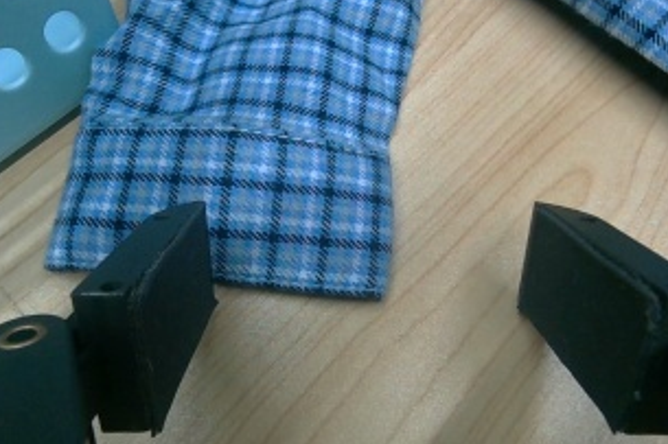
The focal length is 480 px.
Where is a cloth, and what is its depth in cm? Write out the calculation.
Location: (242, 97)
Edges: (83, 105), (390, 135)
Size in pixels = sqrt((390 - 83)^2 + (135 - 105)^2) = 308 px
Real size ≈ 7.7 cm
Depth = focal length * real size / size in pixels = 480 * 7.7 / 308 = 12.0 cm
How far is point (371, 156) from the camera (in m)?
0.112
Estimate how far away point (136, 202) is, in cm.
10.5
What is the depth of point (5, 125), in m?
0.111
